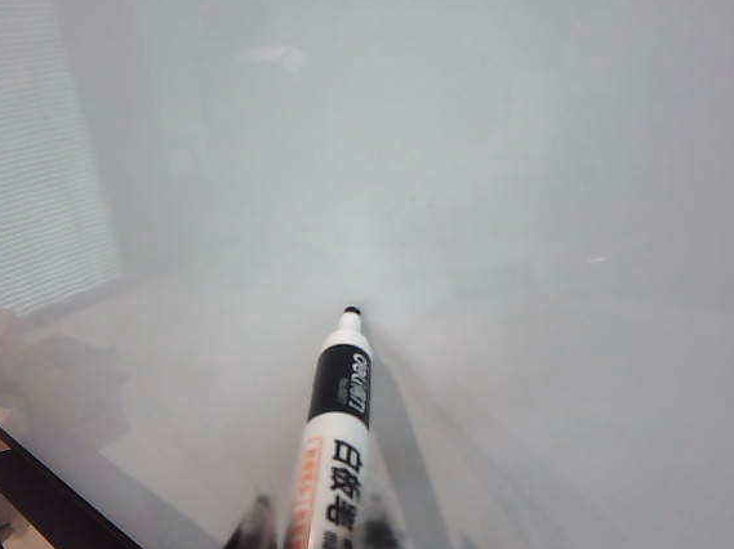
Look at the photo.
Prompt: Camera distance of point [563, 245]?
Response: About 13.0 centimetres.

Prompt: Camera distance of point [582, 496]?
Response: About 14.3 centimetres.

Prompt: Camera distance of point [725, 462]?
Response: About 11.7 centimetres.

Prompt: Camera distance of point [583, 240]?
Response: About 12.7 centimetres.

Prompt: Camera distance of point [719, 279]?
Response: About 11.1 centimetres.

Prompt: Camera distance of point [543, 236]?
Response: About 13.2 centimetres.

